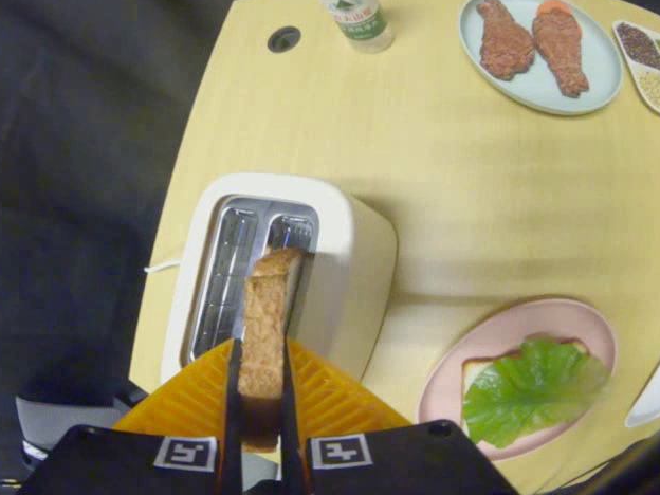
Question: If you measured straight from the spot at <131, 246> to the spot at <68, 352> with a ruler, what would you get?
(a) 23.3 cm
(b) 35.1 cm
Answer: b

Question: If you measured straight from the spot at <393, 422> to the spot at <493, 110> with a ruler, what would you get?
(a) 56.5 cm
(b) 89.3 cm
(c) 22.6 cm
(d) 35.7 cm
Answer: d

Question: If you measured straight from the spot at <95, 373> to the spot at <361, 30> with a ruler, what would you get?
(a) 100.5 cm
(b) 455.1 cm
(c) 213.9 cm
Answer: a

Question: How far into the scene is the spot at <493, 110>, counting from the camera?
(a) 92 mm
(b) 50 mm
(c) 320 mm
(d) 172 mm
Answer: c

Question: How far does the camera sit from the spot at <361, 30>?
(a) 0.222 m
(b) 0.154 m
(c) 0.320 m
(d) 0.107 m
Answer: c

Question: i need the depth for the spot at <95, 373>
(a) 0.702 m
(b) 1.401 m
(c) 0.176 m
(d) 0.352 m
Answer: a

